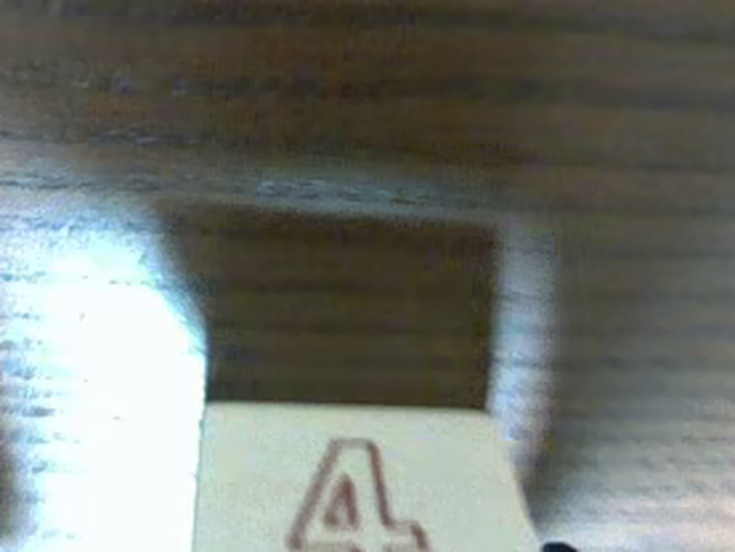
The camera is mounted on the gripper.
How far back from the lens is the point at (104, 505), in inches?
roughly 3.7 inches
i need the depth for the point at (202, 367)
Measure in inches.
roughly 3.3 inches
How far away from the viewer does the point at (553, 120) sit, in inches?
roughly 2.9 inches
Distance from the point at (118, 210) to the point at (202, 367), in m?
roughly 0.019 meters
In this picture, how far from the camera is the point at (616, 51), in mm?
roughly 72 millimeters
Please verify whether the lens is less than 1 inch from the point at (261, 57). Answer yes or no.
no
